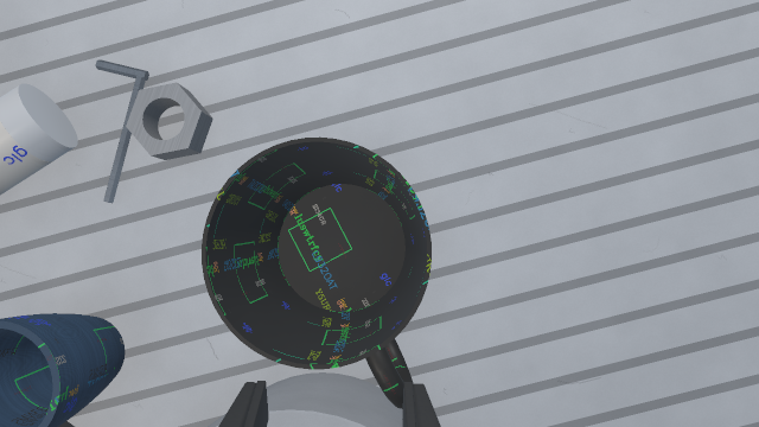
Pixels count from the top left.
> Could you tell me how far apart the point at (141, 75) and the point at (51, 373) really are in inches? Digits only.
6.9
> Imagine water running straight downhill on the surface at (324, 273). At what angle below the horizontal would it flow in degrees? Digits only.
0
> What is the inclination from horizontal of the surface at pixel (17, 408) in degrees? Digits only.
84
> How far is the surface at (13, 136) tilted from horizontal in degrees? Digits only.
26
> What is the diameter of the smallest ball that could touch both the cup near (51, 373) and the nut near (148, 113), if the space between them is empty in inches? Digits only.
3.8
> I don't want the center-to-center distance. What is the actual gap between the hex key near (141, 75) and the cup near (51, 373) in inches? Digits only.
2.6
